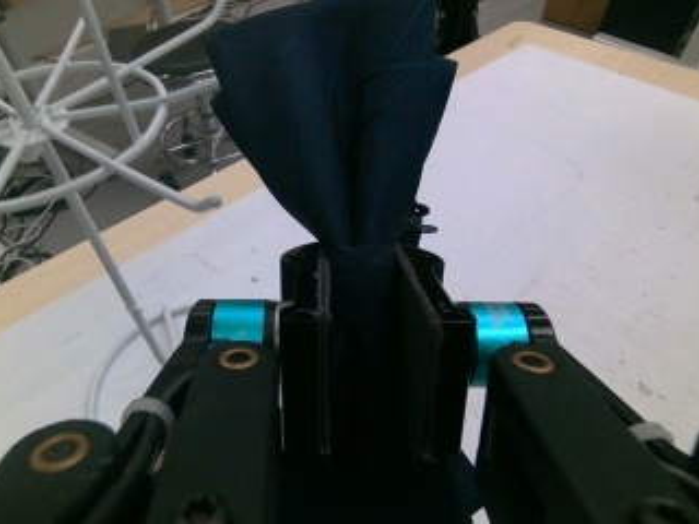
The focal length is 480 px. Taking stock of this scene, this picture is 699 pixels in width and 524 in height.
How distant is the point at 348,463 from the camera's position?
0.088 meters

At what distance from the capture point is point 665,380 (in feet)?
1.071

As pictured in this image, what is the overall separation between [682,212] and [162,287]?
1.478 feet

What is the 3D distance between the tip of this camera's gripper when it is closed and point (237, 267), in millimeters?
294

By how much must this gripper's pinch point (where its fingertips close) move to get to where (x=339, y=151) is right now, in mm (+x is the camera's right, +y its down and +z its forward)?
(-3, -27, -28)

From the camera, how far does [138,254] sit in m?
0.402

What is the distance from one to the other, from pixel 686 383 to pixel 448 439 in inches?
12.66

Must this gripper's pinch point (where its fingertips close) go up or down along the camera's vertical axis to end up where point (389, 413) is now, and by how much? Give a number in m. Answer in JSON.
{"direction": "down", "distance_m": 0.021}

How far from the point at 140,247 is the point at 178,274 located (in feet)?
0.193

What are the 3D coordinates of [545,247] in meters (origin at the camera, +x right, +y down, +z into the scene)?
(0.161, -0.012, 0.407)

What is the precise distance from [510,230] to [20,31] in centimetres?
168.0

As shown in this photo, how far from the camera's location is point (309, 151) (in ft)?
0.272

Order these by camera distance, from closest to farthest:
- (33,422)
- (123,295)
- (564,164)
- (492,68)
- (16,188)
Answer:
(123,295), (33,422), (564,164), (492,68), (16,188)

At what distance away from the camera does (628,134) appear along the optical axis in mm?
514

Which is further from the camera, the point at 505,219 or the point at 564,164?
the point at 564,164

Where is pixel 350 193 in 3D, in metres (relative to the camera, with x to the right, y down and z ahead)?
(0.000, -0.013, 0.087)

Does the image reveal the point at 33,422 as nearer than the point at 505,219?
Yes

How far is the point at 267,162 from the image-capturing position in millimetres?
85

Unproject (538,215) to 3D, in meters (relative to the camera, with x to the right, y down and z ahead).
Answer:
(0.166, -0.042, 0.433)

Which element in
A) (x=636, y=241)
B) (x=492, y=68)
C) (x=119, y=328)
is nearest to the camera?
(x=119, y=328)

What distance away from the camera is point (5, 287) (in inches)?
15.81

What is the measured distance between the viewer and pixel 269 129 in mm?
83

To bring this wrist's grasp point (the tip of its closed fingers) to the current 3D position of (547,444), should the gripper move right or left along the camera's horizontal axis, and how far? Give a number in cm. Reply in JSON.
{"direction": "right", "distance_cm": 2.3}

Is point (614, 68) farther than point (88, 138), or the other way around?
point (88, 138)

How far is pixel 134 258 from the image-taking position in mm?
398

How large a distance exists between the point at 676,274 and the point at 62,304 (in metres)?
0.487

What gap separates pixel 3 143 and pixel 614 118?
1.853 ft
